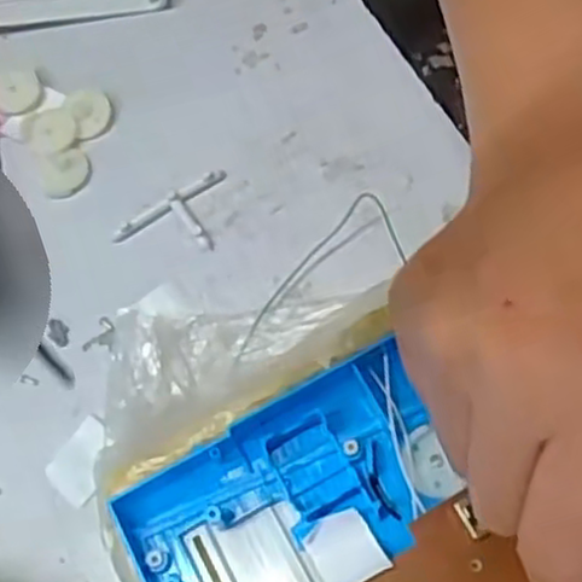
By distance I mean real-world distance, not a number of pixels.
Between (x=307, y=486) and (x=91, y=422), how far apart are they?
0.306 feet

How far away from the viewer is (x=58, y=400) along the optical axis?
1.126 ft

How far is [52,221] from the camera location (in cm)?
37.3

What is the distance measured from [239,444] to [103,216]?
128 mm

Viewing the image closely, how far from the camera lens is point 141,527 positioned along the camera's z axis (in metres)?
0.287

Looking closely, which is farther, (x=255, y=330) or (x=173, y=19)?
(x=173, y=19)

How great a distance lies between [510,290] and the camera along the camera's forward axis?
0.228 m

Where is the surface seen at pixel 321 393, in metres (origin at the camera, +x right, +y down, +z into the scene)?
(0.010, 0.033, 0.292)

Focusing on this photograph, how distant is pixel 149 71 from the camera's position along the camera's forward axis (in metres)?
0.399

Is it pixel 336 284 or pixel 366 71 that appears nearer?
pixel 336 284

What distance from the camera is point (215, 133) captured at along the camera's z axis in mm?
383

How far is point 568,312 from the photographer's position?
21.8 centimetres

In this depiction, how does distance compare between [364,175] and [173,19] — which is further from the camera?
[173,19]

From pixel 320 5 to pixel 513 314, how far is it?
23.4 cm

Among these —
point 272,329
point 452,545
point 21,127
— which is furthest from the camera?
point 21,127

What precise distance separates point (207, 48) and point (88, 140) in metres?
0.069

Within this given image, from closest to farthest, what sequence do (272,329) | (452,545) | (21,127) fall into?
(452,545) < (272,329) < (21,127)

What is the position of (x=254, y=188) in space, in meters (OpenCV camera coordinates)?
(-0.015, -0.043, 0.373)

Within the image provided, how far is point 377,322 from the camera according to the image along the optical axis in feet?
0.984

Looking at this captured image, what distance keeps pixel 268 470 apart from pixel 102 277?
0.381 ft

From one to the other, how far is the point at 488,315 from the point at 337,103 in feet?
0.602

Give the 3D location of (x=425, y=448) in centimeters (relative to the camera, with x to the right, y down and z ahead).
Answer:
(4.4, 5.1, 29.3)

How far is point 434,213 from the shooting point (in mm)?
360
